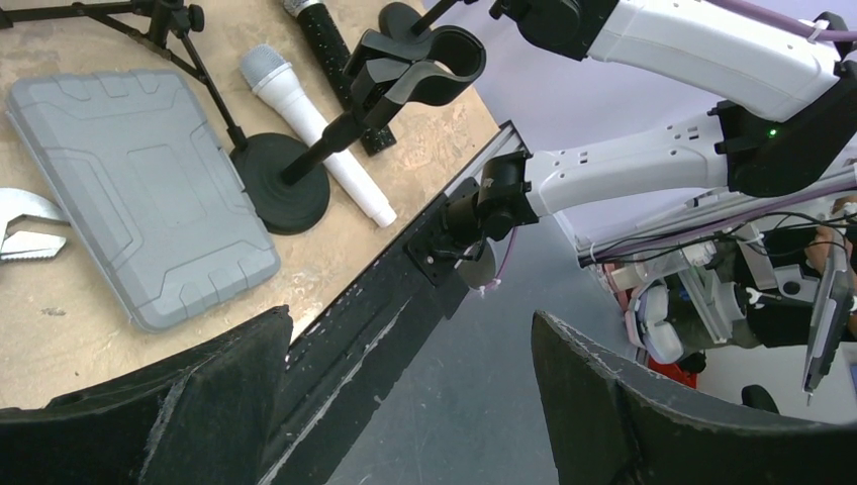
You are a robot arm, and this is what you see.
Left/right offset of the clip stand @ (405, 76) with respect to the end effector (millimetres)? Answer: 10 mm to the left.
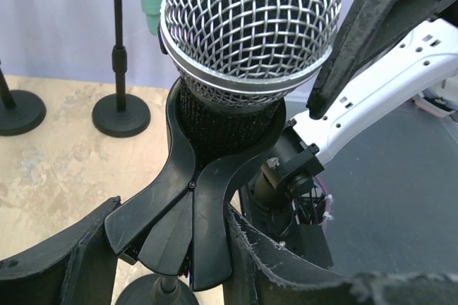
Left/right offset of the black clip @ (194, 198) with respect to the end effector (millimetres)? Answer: 11 mm to the right.
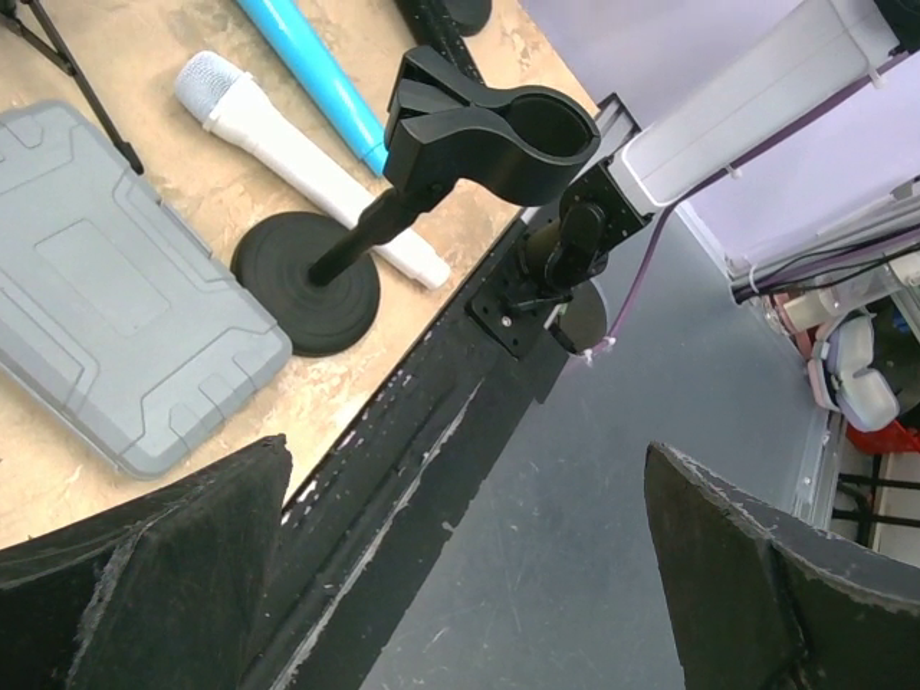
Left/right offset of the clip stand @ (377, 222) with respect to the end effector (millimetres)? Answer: 63 mm to the left.
